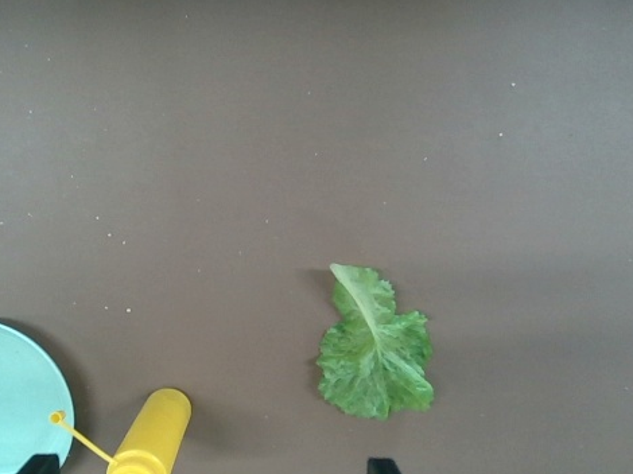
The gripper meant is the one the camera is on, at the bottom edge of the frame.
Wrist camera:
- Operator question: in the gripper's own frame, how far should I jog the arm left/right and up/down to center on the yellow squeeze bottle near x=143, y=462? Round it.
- The alignment correction needed for the yellow squeeze bottle near x=143, y=462 in gripper coordinates is 0.07 metres left and 0.10 metres down.
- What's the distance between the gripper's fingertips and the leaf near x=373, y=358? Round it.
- It measures 0.36 metres.
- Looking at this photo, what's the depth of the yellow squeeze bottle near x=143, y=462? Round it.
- Estimated at 0.39 metres.
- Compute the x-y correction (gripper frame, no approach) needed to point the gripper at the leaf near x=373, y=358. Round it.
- To line the gripper up with the leaf near x=373, y=358 in its own frame, it should move 0.13 metres right and 0.06 metres down.
